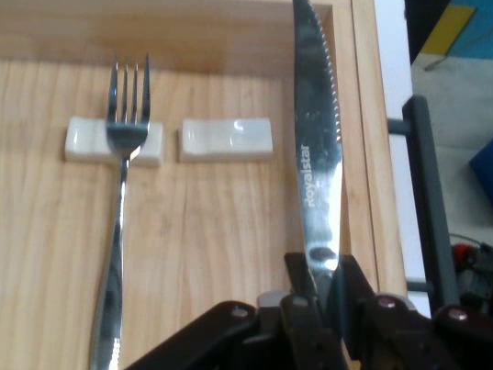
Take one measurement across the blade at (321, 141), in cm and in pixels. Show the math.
Physical size ≈ 1.4 cm
Opposite edges: (295, 143), (340, 141)
Size in pixels = √((340 − 295)² + (143 − 141)²) = 45 px
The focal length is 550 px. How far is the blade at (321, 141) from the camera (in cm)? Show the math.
Distance from the camera = focal length × physical size ÷ size in pixels = 550 × 1.4 ÷ 45 = 17.1 cm
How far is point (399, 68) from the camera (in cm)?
52.8
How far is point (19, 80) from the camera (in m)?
0.46
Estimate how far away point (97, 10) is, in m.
0.41
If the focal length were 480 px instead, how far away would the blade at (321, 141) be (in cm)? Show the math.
Distance from the camera = focal length × physical size ÷ size in pixels = 480 × 1.4 ÷ 45 = 14.9 cm
